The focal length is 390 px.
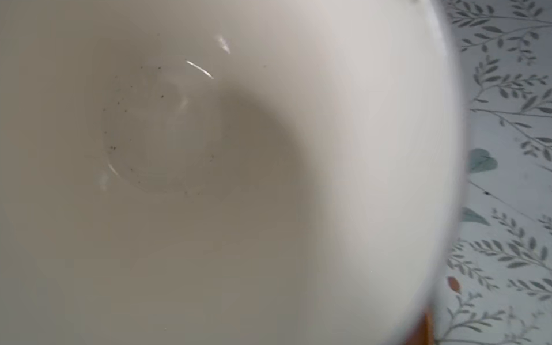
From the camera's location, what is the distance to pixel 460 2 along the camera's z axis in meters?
0.40

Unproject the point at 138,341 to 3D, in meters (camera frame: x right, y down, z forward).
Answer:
(-0.027, 0.031, 0.077)

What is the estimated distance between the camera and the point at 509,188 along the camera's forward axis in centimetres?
34.6

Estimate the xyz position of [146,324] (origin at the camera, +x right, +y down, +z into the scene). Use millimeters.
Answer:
(-27, 30, 81)

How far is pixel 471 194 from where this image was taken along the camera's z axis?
1.147ft

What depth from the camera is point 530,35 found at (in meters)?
0.37

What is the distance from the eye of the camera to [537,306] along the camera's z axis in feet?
1.06

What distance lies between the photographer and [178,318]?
0.276 feet

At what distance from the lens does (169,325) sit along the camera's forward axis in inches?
3.24

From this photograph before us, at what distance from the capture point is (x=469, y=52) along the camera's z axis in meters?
0.38

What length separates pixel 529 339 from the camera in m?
0.32
